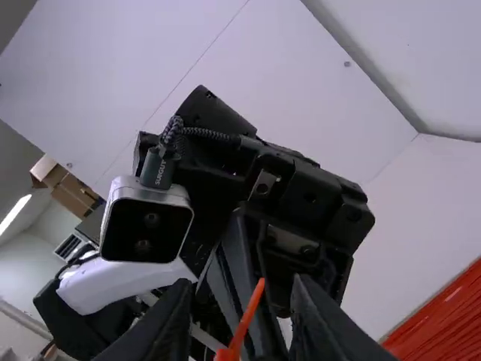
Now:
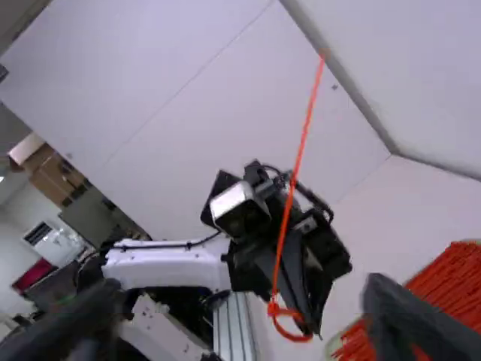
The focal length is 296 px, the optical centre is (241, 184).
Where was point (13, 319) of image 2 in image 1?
hidden
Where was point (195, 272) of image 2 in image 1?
moved
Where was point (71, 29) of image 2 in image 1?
[58, 32]
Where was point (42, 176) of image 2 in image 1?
[63, 191]
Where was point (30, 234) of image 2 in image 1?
[61, 247]
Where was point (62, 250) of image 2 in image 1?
hidden
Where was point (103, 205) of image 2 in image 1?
hidden
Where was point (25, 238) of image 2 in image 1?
[57, 252]
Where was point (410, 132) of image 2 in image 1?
[440, 106]
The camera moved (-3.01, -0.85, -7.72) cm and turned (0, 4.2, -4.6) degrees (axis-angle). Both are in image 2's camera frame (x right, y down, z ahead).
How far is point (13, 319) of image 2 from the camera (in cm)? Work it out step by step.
Same point in image 1: hidden, so can't triangulate
Depth ≈ 335.3 cm
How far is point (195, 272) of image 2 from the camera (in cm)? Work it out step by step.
Same point in image 1: it moved, so can't triangulate
Depth ≈ 39.3 cm
